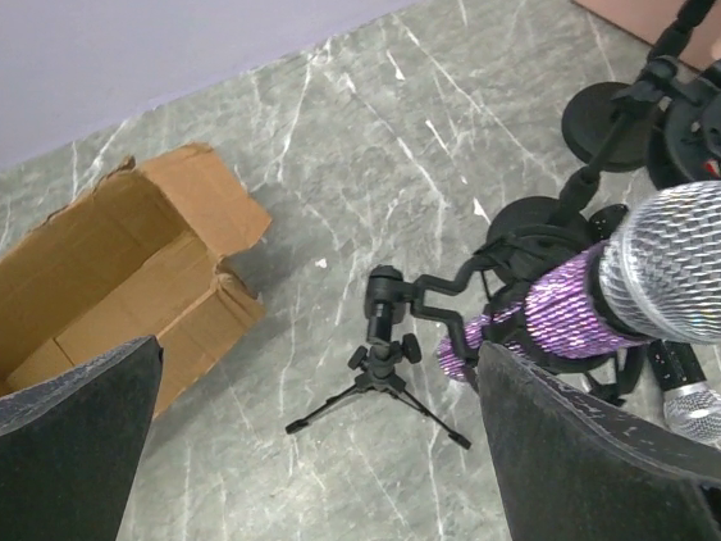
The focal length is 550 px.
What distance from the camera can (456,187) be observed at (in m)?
0.61

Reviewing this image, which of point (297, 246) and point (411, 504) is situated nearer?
point (411, 504)

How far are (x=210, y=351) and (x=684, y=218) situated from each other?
0.38 metres

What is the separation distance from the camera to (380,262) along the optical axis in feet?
1.92

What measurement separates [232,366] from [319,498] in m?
0.15

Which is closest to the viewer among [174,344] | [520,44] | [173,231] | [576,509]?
[576,509]

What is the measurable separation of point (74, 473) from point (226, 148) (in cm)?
57.7

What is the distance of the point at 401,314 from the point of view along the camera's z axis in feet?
0.85

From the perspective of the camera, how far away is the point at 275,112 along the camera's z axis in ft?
2.14

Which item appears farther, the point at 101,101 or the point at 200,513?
the point at 101,101

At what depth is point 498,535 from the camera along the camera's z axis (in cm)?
49.0

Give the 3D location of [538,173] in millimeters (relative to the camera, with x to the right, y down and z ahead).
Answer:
(194, -105, 615)

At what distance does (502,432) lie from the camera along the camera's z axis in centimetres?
12.7

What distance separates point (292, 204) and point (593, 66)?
389 mm

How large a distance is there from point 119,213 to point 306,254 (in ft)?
0.62

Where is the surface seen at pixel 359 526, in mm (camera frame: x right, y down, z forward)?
(-1, 233, 496)

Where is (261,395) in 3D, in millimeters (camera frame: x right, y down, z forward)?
(-97, 123, 539)

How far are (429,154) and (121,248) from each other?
34.4 cm

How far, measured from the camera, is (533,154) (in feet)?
2.04

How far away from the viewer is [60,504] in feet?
0.31

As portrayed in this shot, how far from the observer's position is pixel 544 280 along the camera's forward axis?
24.0 centimetres

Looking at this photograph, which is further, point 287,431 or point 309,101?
point 309,101

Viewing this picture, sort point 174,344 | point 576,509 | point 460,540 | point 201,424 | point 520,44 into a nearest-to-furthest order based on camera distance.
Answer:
1. point 576,509
2. point 174,344
3. point 460,540
4. point 201,424
5. point 520,44
